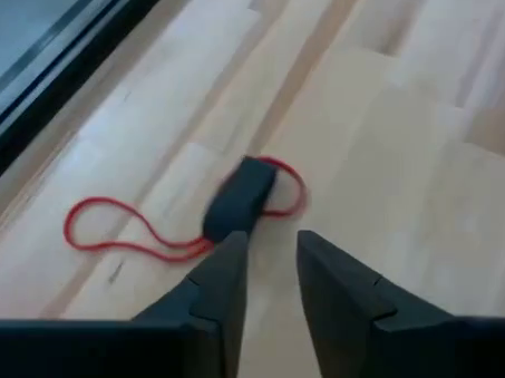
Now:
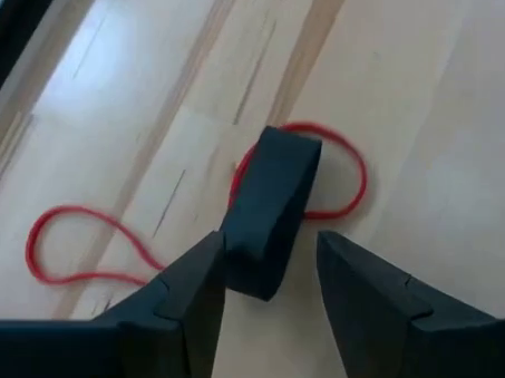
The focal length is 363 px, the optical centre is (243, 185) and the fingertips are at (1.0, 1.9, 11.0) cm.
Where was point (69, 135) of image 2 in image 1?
[105, 151]
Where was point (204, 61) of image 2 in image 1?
[207, 114]
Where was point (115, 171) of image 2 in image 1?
[137, 177]
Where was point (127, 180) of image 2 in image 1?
[146, 183]
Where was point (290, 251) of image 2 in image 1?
[251, 231]
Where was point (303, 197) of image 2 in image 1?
[262, 201]
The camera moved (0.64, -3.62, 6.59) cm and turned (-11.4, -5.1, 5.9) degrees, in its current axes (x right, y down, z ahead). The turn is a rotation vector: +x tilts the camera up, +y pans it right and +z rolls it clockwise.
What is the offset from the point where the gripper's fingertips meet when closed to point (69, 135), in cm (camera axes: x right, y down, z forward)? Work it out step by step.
Same point in image 1: (105, 151)
Lens distortion: small
Without the rotation = (105, 151) rotated by (11.4, 5.1, -5.9) degrees = (130, 91)
Shift in x = 130 - 69 = 61 px
Pixels from centre = 130 - 243 = -113 px
Depth = (focal length * move right - pixels from centre * move ahead) / shift = (363 * 0.64 - (-113) * 6.59) / 61 = (232.32 - (-744.67)) / 61 = 976.99 / 61 = 16.0 cm
Right of the camera = (x - centre x) * depth / focal length = (69 - 243) * 16.0 / 363 = -7.7 cm
Down from the camera = (y - centre y) * depth / focal length = (135 - 185) * 16.0 / 363 = -2.2 cm
Offset = (right, down, depth) - fingertips = (-7.7, -2.2, 16.0) - (1.0, 1.9, 11.0) = (-8.7, -4.1, 5.0) cm
Between the fingers? no
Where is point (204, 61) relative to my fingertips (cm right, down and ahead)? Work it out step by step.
Same point in image 1: (207, 114)
Lens distortion: small
Without the rotation = (207, 114) rotated by (11.4, 5.1, -5.9) degrees = (227, 38)
Shift in x = 227 - 204 = 23 px
Pixels from centre = 227 - 243 = -16 px
Depth = (focal length * move right - pixels from centre * move ahead) / shift = (363 * 0.64 - (-16) * 6.59) / 23 = (232.32 - (-105.44)) / 23 = 337.76 / 23 = 14.7 cm
Right of the camera = (x - centre x) * depth / focal length = (204 - 243) * 14.7 / 363 = -1.6 cm
Down from the camera = (y - centre y) * depth / focal length = (61 - 185) * 14.7 / 363 = -5.0 cm
Offset = (right, down, depth) - fingertips = (-1.6, -5.0, 14.7) - (1.0, 1.9, 11.0) = (-2.6, -6.9, 3.7) cm
Between the fingers? no
